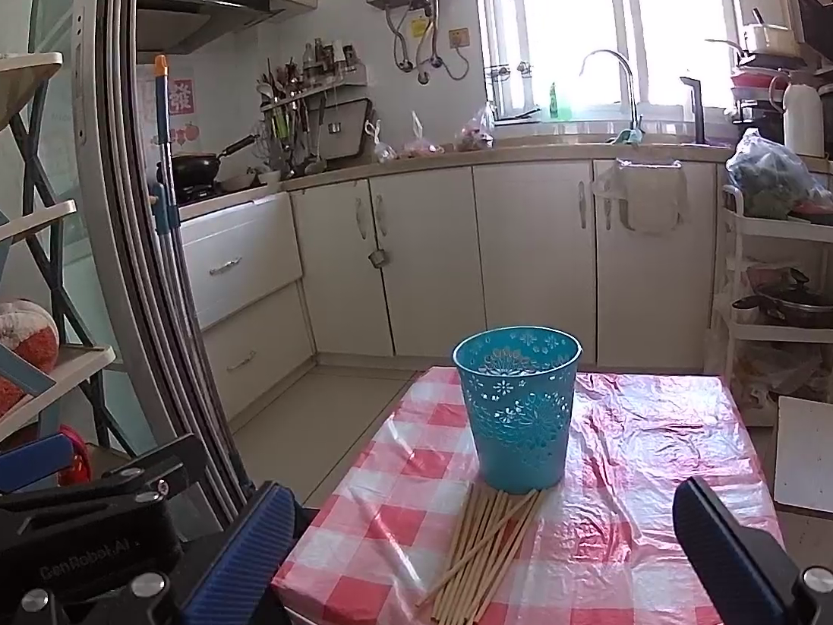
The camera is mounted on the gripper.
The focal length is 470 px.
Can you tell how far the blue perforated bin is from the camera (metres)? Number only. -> 0.483
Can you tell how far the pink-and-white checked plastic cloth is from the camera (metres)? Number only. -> 0.363
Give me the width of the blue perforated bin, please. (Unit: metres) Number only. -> 0.111
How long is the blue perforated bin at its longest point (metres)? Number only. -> 0.189
